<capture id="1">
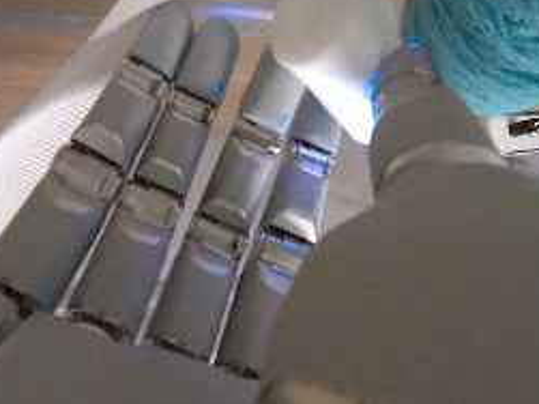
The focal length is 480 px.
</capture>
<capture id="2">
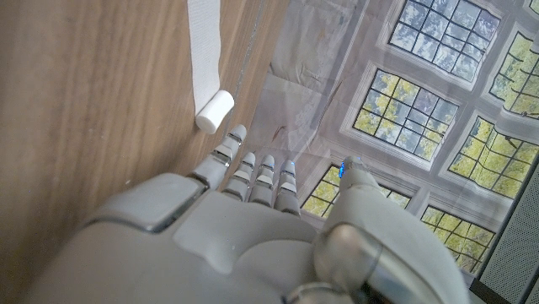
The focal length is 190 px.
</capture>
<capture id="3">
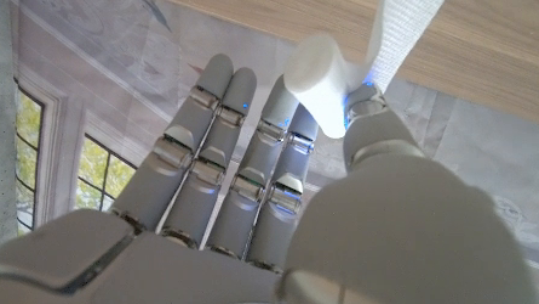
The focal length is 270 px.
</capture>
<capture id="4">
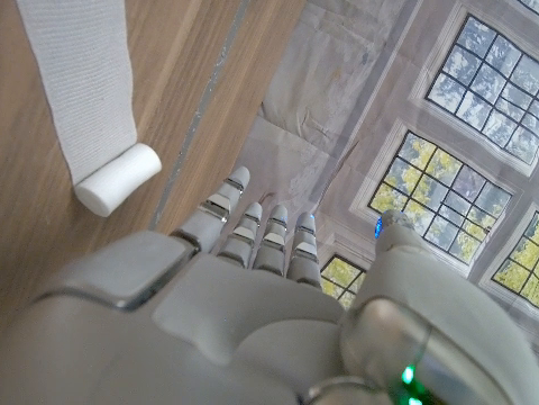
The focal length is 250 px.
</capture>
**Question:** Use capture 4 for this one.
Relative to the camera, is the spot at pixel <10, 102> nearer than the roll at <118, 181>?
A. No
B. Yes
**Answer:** B

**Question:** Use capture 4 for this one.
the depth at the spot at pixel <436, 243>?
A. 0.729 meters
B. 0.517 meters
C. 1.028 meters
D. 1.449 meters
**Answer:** B

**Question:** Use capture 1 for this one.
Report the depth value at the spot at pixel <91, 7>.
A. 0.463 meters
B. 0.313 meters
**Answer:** B

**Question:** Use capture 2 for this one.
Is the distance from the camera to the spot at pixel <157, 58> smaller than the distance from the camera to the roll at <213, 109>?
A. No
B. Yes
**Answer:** B

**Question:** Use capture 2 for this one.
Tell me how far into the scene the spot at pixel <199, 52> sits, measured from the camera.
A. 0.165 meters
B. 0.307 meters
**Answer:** A

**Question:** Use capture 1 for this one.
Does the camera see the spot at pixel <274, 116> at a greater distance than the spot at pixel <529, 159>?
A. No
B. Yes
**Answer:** A

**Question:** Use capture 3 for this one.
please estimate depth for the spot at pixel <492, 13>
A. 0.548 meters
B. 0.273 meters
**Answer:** B

